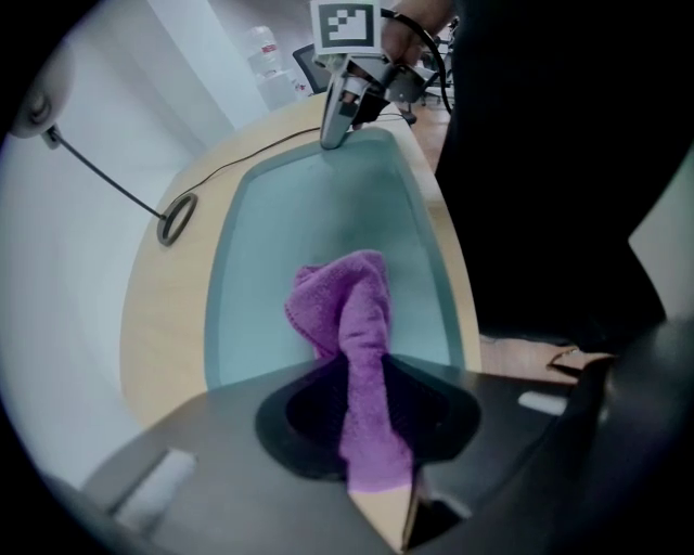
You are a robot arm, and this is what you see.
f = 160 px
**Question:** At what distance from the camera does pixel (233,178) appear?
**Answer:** 25.7 cm.

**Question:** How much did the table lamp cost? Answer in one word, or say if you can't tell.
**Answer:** Unknown

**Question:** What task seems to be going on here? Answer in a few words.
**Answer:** Picking up or handling a cloth

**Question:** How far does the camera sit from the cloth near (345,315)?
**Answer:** 11.6 cm.

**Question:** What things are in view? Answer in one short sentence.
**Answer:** A purple cloth, a teal tray or mat on a wooden table, a lamp, a person in black, and two grippers, one with a square black-and-white marker.

